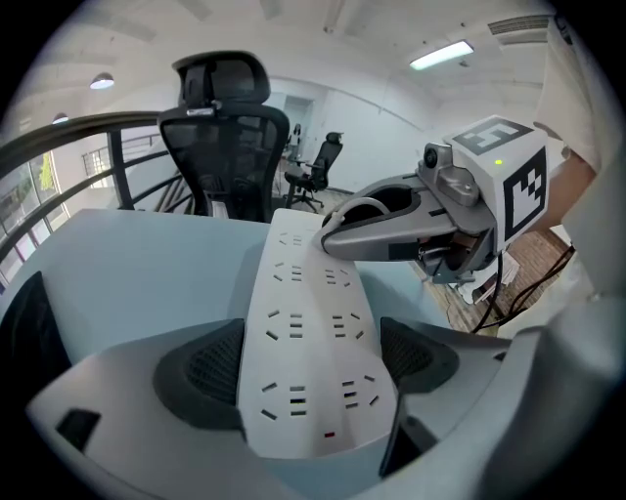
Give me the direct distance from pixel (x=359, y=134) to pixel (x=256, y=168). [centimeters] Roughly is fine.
328 cm
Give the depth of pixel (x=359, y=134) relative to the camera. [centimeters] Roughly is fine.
266 cm
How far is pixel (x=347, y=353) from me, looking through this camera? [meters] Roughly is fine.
0.08 m
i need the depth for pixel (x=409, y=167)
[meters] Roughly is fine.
3.09 m
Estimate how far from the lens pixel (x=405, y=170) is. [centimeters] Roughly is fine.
314 cm
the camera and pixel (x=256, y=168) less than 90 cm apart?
yes
